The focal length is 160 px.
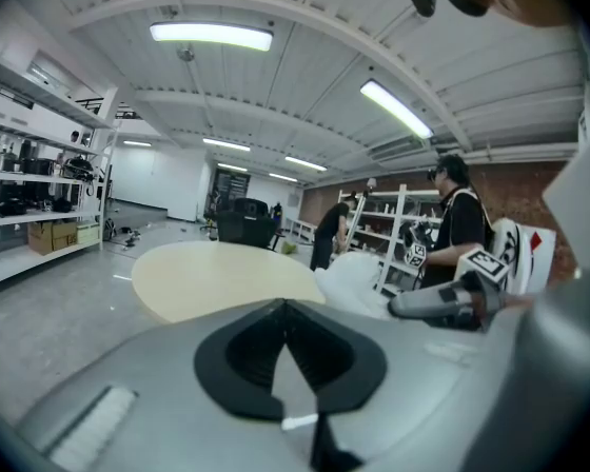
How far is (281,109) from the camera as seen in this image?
2043 millimetres

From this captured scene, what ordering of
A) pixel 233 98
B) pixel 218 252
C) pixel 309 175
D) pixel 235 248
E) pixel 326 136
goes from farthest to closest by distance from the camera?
pixel 309 175, pixel 326 136, pixel 233 98, pixel 235 248, pixel 218 252

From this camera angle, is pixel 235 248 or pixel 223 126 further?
pixel 223 126

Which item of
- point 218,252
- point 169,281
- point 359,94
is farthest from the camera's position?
point 359,94

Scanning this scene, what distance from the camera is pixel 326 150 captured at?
10.854 feet

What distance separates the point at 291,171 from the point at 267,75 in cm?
303.4

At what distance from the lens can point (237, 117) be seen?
2362mm

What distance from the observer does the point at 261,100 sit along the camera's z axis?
185.7cm

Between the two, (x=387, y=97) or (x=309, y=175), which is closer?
(x=387, y=97)

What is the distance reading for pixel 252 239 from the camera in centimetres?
116.7

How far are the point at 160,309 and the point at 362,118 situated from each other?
112.50 inches

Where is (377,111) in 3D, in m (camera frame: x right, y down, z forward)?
(1.158, -1.652, 1.663)

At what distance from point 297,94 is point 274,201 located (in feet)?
10.29

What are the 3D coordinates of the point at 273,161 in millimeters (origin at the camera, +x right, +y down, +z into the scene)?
(-592, -2098, 4153)

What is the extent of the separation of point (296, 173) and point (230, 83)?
120.47 inches

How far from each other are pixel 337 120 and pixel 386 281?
2.79 m

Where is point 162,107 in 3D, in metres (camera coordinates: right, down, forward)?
(-2.468, -2.391, 1.840)

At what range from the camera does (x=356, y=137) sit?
2.51 meters

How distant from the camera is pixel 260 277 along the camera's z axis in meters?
0.69

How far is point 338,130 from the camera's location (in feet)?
7.86

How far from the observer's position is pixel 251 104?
1.95 metres

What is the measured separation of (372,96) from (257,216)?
153.2cm
